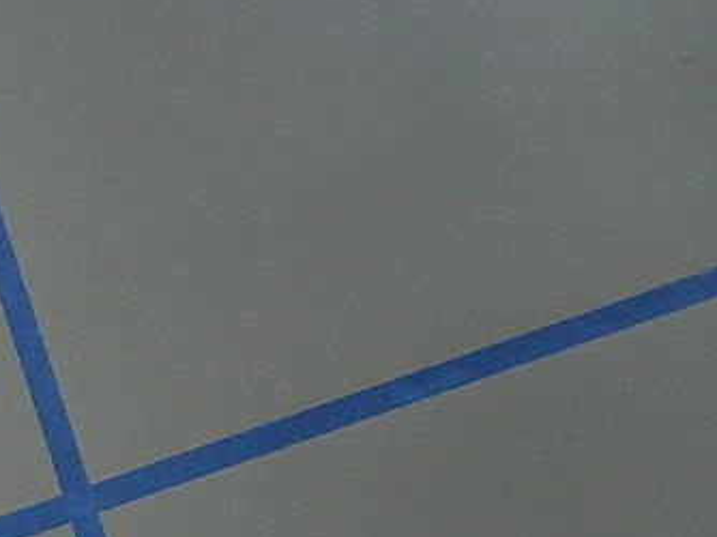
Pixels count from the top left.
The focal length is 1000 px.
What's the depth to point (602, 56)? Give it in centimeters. 37.9 centimeters
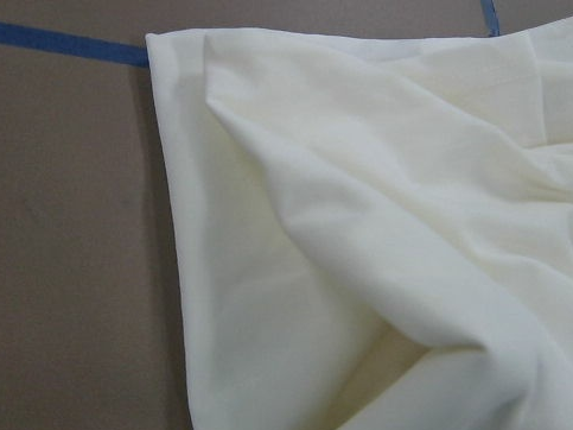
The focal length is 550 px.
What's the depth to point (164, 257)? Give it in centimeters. 20.8 centimeters
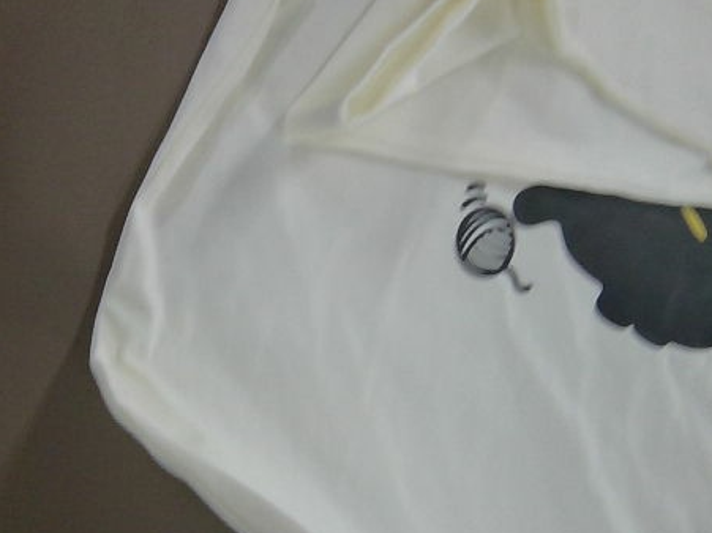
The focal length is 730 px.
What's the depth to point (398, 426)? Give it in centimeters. 31.9 centimeters
